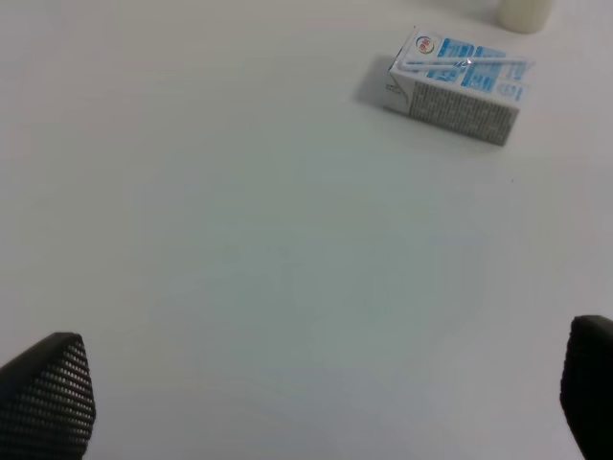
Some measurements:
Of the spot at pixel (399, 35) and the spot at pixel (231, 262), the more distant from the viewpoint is the spot at pixel (399, 35).
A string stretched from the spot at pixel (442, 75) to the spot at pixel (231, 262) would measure 22 centimeters.
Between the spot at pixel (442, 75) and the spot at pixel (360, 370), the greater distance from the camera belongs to the spot at pixel (442, 75).
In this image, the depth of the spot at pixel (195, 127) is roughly 48 centimeters.
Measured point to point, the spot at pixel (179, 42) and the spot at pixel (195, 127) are 11 centimeters apart.
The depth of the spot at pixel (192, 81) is 51 centimeters.
